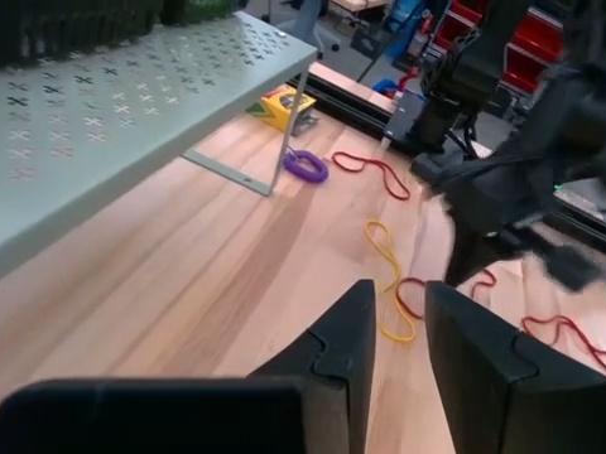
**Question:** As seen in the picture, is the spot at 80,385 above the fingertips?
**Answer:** no

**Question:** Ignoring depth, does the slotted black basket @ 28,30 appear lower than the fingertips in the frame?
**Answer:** no

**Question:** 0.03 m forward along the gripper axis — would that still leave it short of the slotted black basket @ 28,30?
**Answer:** yes

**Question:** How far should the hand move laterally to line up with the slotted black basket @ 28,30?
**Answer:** left 0.138 m

